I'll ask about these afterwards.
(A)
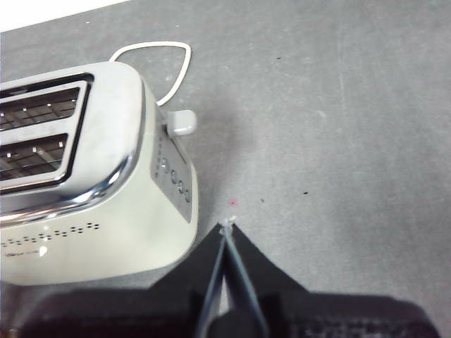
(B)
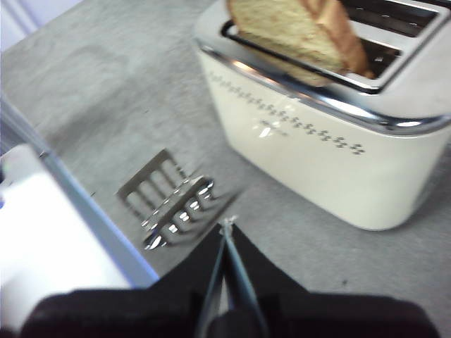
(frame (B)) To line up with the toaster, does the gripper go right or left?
right
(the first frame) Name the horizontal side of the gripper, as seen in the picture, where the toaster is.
left
